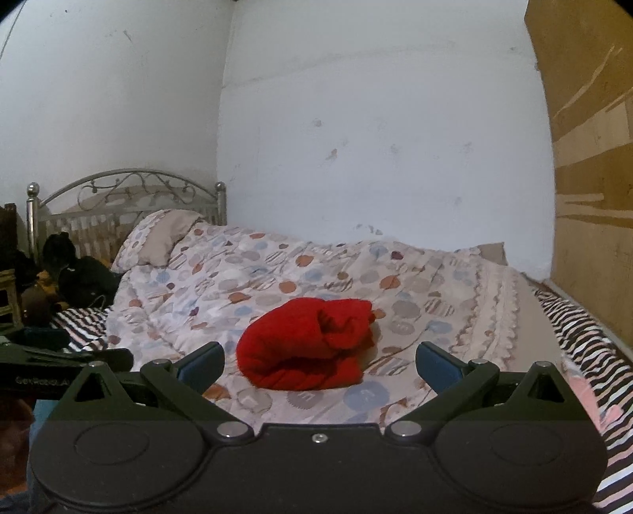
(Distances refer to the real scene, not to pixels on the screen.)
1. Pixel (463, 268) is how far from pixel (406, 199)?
Roughly 90.2 cm.
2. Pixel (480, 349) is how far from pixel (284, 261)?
Roughly 69.0 cm.
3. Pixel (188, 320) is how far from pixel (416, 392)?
Roughly 60.0 cm.
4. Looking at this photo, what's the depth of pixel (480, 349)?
Roughly 47.9 cm.
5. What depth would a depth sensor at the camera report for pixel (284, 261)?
Roughly 99.8 cm.
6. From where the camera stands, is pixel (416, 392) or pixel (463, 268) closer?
Pixel (416, 392).
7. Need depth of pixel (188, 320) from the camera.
Roughly 72.6 cm.
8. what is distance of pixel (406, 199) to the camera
Roughly 166.7 cm.
